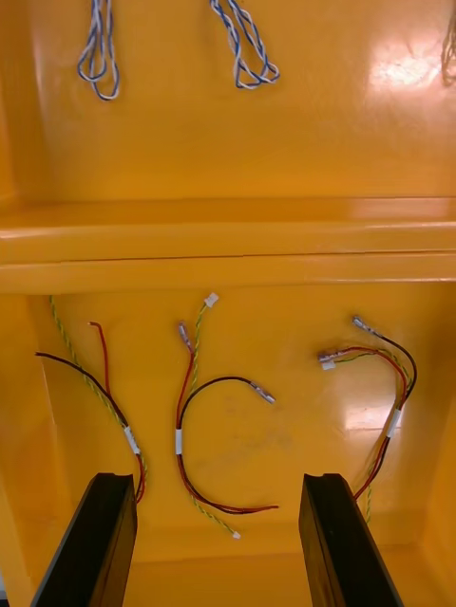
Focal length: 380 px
**camera to the spot at <328, 83> distance pls
No need to be exact.**
203 millimetres.

**How far is the spot at <309, 135> from me, looking through this camera? No need to be exact.**
211 millimetres or so.

**Camera-to-spot at <399, 347> range? No need to be exact.**
263 millimetres from the camera.

**Which is nearer to the camera, would you say: the spot at <323, 354> or the spot at <249, 578>?**
Closer: the spot at <323, 354>

**Where along the depth axis is the spot at <327, 231>, counting from the camera? No need to be exact.**
168 millimetres, roughly.

**please estimate depth for the spot at <239, 84>
No need to be exact.**
193 millimetres, roughly.

